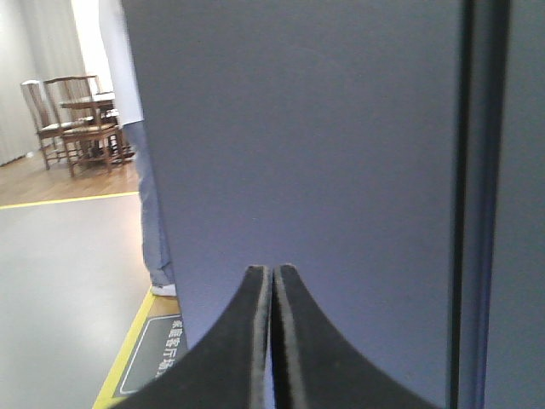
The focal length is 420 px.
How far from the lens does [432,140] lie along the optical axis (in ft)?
1.681

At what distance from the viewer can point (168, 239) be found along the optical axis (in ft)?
1.828

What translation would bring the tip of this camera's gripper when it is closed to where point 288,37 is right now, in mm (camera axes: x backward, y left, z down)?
(-351, -17, -200)

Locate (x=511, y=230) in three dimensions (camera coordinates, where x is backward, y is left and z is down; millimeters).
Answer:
(-548, -306, 52)

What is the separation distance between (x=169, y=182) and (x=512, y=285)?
477mm

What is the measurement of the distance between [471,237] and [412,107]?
0.196m

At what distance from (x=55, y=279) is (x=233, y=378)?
2.609 m

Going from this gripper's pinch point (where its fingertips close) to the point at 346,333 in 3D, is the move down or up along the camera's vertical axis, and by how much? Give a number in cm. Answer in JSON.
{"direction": "down", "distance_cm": 17.6}

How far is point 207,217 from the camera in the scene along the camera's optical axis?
547 mm

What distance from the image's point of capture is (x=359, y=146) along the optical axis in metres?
0.516

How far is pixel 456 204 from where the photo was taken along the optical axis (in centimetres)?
54.4

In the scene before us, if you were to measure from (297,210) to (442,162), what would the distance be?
18.8 centimetres

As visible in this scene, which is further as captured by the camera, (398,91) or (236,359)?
(398,91)

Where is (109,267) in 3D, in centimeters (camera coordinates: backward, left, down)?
(-239.6, 92.2, 43.5)

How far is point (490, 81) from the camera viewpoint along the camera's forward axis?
48.6 centimetres

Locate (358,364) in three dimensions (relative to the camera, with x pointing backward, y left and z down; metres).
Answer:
(-0.072, -0.014, 0.030)

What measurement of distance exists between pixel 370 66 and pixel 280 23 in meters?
0.113

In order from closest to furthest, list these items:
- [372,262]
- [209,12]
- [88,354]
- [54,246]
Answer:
[209,12] → [372,262] → [88,354] → [54,246]

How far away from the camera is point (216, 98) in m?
0.494

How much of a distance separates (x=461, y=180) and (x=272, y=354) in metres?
0.486

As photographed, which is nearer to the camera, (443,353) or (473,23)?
(473,23)

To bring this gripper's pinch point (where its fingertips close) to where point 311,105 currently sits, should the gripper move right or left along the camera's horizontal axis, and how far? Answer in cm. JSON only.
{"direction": "right", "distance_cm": 4.5}

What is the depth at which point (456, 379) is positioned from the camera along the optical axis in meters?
0.644

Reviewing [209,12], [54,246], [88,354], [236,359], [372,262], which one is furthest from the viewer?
[54,246]

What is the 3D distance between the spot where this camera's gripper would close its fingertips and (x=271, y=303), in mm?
22

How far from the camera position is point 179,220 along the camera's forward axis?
0.548 metres

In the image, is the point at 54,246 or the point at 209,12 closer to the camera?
the point at 209,12
